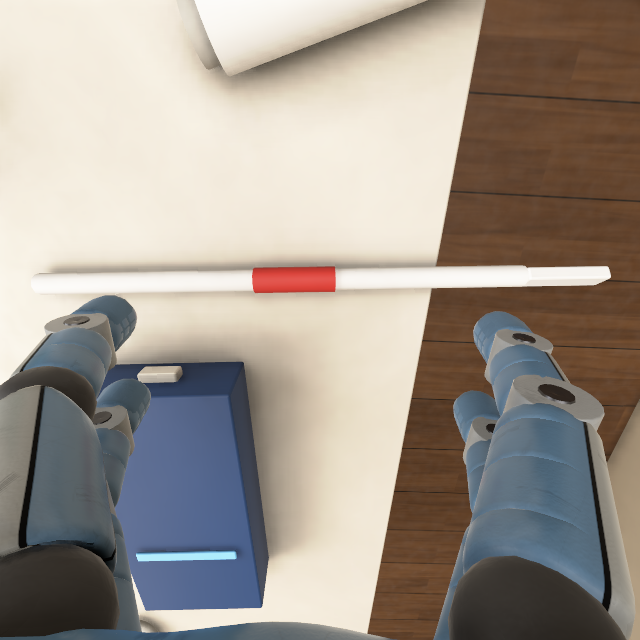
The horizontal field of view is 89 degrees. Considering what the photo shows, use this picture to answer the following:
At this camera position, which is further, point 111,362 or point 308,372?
point 308,372

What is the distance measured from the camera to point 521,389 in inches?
2.96

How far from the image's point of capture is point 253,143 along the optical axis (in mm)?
214

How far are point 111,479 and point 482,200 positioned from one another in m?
1.080

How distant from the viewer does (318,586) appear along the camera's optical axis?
397mm

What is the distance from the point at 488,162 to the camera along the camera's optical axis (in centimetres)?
90.7

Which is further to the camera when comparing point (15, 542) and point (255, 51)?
point (255, 51)

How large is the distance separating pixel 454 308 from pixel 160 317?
0.995 m

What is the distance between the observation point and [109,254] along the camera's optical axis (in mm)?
241

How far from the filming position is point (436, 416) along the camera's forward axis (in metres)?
1.240

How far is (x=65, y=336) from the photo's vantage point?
0.089 meters

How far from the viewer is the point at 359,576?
0.390m

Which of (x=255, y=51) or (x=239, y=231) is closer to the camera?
(x=255, y=51)

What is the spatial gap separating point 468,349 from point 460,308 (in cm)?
16.2

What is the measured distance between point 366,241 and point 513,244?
95.6 cm

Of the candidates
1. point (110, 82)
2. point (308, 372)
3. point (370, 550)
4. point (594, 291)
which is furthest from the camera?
point (594, 291)

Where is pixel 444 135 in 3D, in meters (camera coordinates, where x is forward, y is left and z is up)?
(0.213, -0.082, 0.122)

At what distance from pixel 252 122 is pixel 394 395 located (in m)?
0.240

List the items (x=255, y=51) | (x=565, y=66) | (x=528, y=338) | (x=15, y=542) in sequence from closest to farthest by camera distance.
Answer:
(x=15, y=542)
(x=528, y=338)
(x=255, y=51)
(x=565, y=66)

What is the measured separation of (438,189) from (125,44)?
215 millimetres

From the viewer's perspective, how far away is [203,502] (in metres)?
0.270

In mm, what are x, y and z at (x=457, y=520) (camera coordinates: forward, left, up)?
(1462, -622, -907)

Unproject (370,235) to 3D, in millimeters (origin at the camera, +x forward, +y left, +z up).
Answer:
(237, -37, 62)
